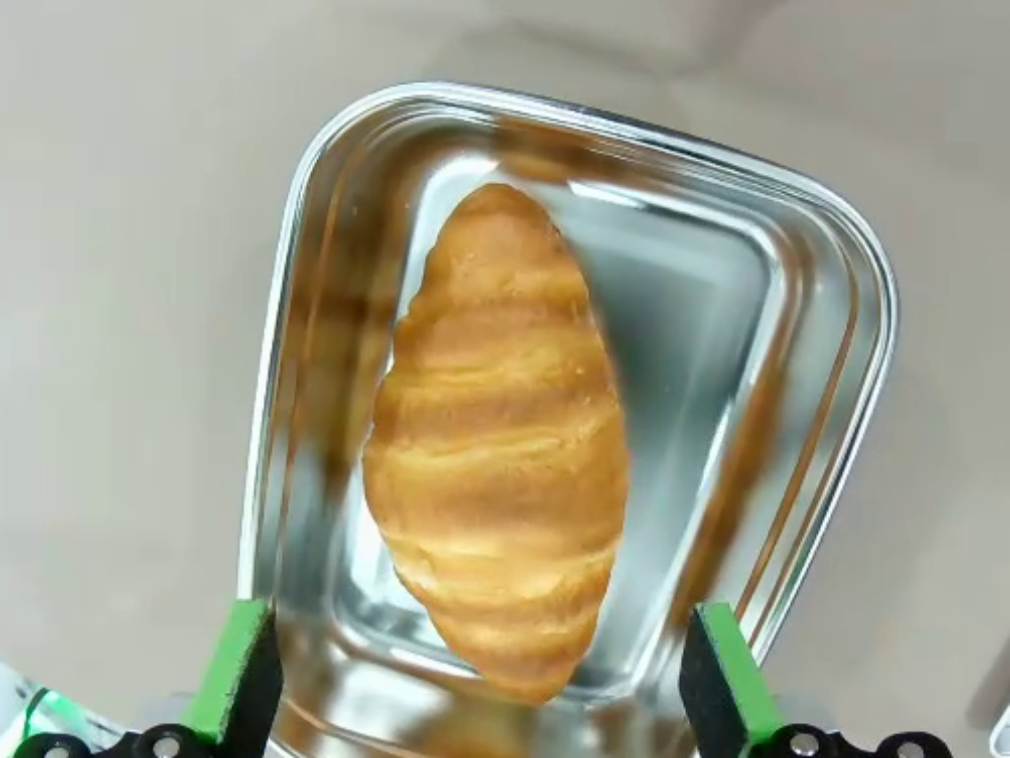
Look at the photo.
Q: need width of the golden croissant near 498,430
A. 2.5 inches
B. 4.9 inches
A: A. 2.5 inches
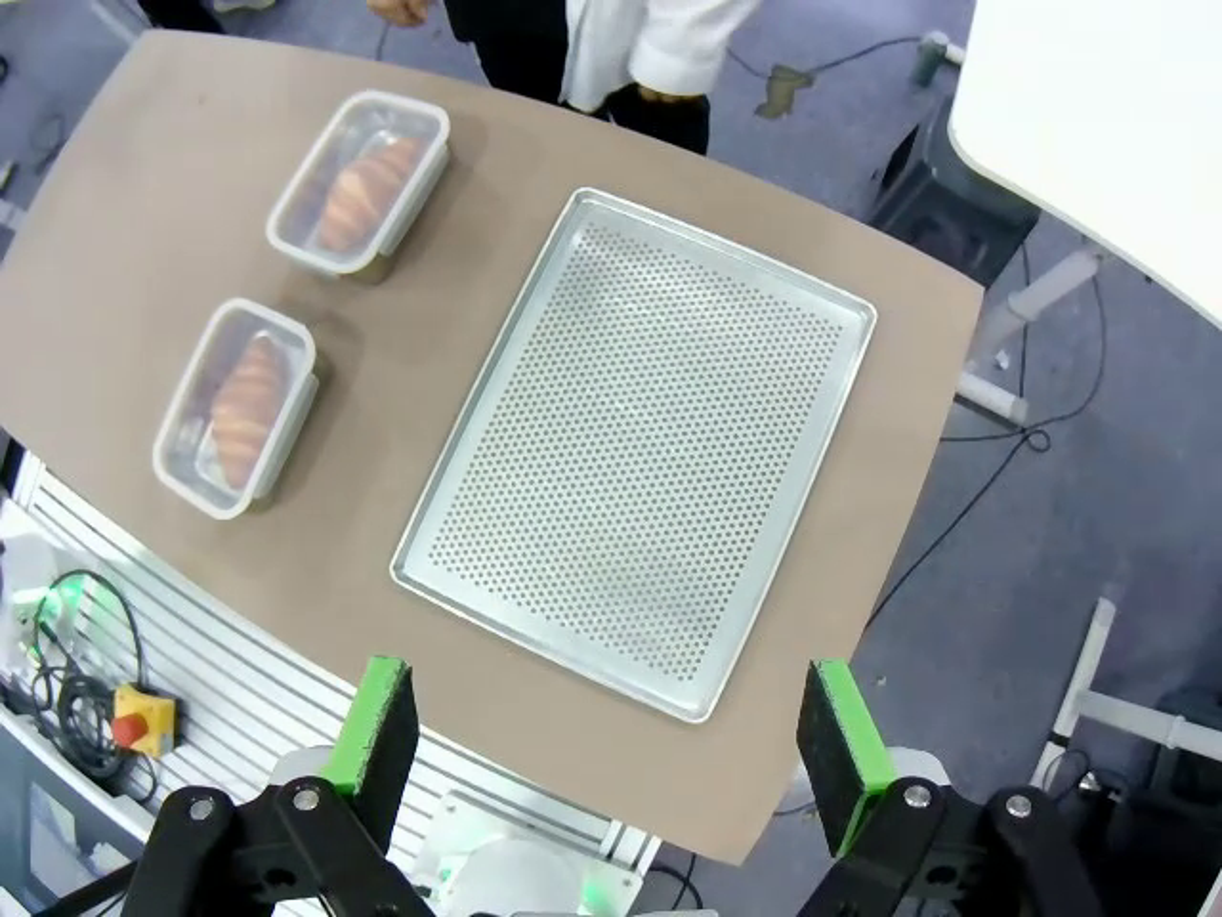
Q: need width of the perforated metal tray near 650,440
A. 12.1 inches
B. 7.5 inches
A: A. 12.1 inches
